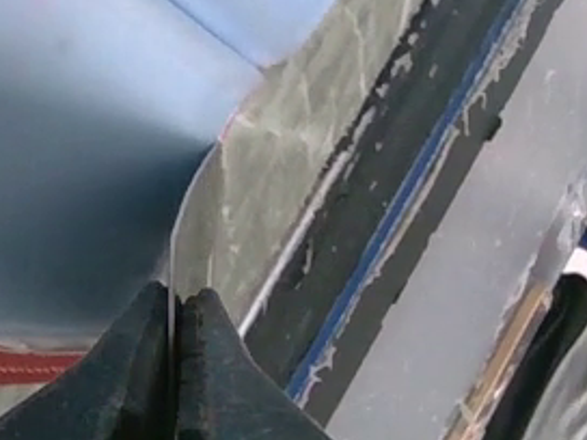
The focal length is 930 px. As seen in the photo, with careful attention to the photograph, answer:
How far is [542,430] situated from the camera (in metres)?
1.08

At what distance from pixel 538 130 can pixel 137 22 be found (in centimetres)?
35.0

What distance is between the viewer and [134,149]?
0.540 feet

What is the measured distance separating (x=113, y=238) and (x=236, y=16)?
0.153 ft

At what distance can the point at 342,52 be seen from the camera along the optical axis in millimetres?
241

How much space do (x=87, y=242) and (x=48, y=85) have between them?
1.42 inches

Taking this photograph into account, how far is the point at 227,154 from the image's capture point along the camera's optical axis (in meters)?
0.21

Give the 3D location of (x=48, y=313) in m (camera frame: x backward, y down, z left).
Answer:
(-0.161, 0.016, 0.043)

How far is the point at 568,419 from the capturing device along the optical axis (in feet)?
3.54

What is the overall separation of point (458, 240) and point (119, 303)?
26.6 cm

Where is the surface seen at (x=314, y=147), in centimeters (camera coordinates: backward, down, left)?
(-25.3, -2.0, -0.5)

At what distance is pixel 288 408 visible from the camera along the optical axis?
9.5 centimetres

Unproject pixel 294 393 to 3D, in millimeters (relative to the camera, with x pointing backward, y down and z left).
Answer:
(-319, 59, 0)

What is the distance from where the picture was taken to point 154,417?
101mm

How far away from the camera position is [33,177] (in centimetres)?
14.3

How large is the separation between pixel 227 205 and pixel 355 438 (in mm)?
233

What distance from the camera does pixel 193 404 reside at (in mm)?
95

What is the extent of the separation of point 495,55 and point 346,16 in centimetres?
11.6
